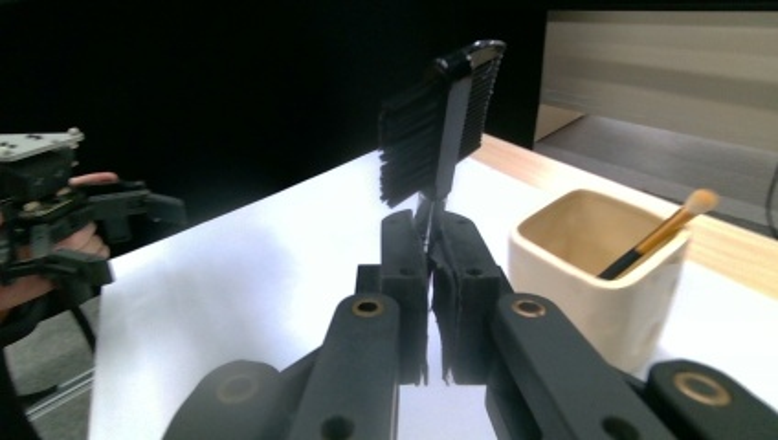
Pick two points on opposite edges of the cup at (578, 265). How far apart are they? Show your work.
Physical size ≈ 10.6 cm
Edges: (510, 235), (669, 306)
Size in pixels = √((669 - 510)² + (306 - 235)²) = 174 px
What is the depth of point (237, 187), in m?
1.09
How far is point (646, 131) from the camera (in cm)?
178.3
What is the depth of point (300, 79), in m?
1.05
